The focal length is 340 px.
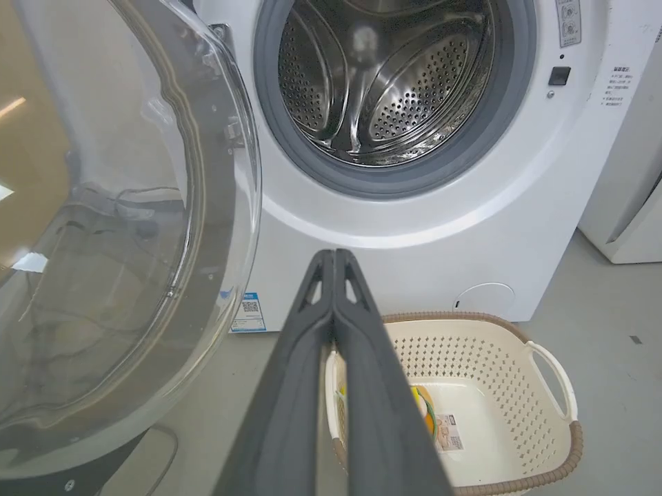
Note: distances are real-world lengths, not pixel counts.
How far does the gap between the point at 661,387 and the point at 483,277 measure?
38.9cm

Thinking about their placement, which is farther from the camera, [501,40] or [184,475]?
[184,475]

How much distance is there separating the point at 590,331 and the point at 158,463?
2.748 feet

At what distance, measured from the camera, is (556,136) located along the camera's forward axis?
1.444 feet

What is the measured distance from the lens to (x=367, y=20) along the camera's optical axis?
2.215 ft

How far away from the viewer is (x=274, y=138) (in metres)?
0.453

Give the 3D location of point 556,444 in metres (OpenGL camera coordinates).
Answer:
(0.275, -0.241, -0.394)

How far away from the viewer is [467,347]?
1.823 ft

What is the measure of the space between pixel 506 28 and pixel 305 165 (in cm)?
30.2

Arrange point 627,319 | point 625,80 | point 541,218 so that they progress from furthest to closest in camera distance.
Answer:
point 627,319 > point 541,218 > point 625,80

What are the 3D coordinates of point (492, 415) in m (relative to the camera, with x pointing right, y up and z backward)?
(0.264, -0.275, -0.540)

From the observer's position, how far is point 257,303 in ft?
2.043

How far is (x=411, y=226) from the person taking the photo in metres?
0.534

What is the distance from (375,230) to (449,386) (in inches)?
12.21

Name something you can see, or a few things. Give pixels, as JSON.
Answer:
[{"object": "door", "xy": [74, 240]}]

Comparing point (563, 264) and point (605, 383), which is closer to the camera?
point (605, 383)

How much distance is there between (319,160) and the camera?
0.472 m

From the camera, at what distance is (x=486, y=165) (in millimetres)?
474
